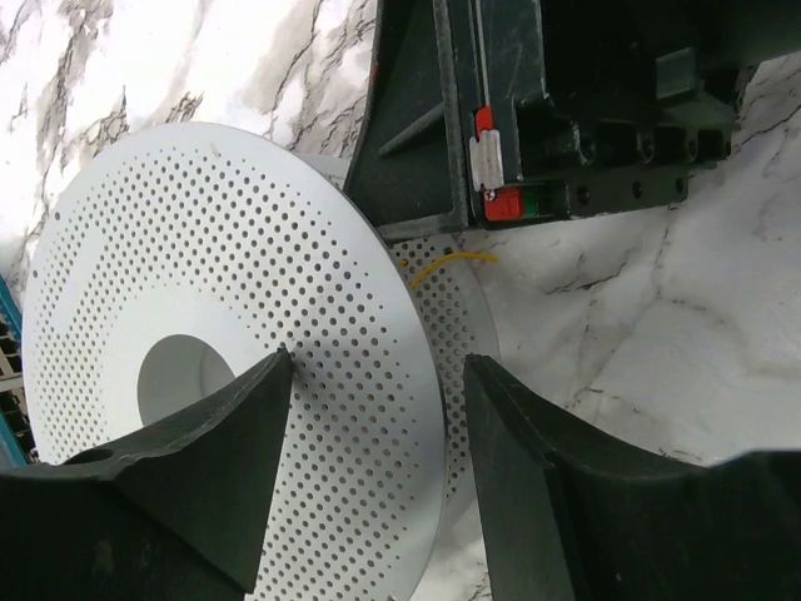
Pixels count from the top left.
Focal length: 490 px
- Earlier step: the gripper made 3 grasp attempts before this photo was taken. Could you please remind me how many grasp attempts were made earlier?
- 3 grasp attempts
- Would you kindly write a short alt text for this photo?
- A robot gripper reaches over a white perforated spool lying on a marble-patterned surface beside a dark piece of equipment.
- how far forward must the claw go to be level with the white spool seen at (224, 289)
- Approximately 2.6cm.
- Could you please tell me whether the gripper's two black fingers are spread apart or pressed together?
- The two black fingers are spread apart.
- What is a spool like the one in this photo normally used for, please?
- It is normally used to hold wound material such as filament, wire or tape.
